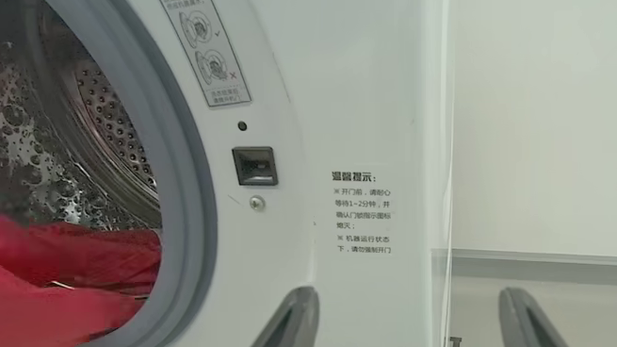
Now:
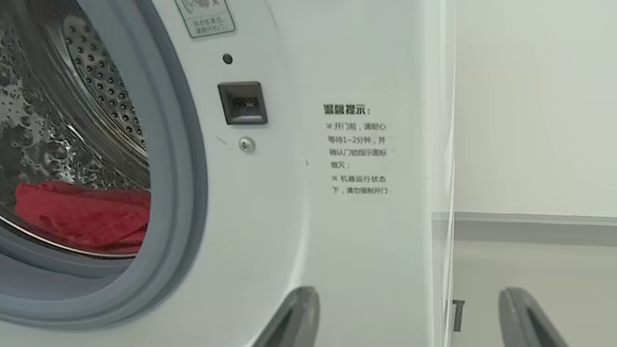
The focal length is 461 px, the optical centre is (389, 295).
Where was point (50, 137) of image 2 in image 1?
[58, 175]
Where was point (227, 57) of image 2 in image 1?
[242, 125]
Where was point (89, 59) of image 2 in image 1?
[100, 101]
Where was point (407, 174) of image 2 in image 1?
[410, 236]
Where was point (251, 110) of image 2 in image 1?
[262, 172]
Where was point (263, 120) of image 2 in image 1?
[274, 181]
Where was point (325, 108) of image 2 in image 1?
[333, 175]
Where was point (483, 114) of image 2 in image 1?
[480, 156]
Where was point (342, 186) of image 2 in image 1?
[347, 245]
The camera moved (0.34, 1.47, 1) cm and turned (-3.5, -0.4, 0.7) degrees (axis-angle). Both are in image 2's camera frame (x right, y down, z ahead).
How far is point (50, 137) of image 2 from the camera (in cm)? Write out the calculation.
Same point in image 1: (58, 175)
Lens distortion: too large to triangulate
Estimated depth: about 61.5 cm
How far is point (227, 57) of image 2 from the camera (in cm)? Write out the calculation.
Same point in image 1: (242, 125)
Lens distortion: small
With the camera's turn undone = (242, 125) rotated by (3.5, 0.4, -0.7) degrees = (240, 95)
Parallax in y = 95 - 57 = 38 px
Pixels from centre = 95 - 295 = -200 px
Depth = (focal length * move down - pixels from centre * move ahead) / parallax = (461 * 1.47 - (-200) * 1) / 38 = (677.67 - (-200)) / 38 = 877.67 / 38 = 23.1 cm
